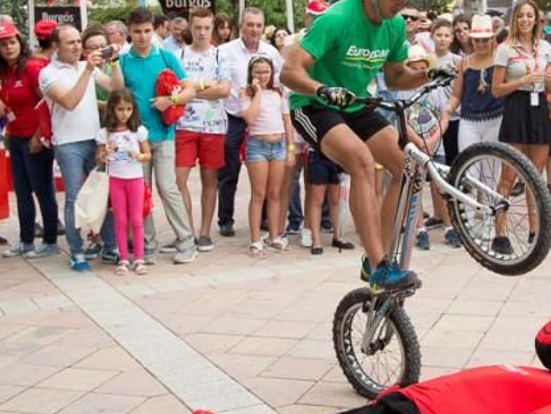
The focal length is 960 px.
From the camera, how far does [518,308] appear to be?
232 inches

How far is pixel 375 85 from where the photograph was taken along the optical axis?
315 inches

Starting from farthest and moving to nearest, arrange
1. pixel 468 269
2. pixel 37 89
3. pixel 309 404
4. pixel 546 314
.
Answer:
1. pixel 37 89
2. pixel 468 269
3. pixel 546 314
4. pixel 309 404

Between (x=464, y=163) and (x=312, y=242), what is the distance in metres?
3.83

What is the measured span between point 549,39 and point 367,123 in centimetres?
782

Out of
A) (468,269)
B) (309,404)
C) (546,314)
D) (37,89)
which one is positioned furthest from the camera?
(37,89)

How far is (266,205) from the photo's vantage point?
9145 mm

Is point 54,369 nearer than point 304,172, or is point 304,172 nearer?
point 54,369

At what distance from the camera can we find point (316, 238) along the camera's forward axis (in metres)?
7.88

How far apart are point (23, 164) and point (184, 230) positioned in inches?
59.8

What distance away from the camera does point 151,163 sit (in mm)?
7953

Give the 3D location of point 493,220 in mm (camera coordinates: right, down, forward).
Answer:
(956, 62, 4149)

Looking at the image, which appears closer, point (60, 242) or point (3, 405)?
point (3, 405)

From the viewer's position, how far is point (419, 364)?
4.33 m

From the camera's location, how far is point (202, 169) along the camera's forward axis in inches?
327

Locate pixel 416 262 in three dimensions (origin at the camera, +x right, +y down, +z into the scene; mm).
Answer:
(1075, 423, 7266)

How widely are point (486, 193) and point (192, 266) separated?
12.9 ft

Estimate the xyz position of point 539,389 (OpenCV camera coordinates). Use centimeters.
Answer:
(104, 72, 376)

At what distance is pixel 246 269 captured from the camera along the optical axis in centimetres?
742

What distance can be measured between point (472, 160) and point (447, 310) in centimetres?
206

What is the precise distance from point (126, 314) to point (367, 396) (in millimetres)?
2293

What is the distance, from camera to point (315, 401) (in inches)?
180

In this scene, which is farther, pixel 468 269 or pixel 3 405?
pixel 468 269
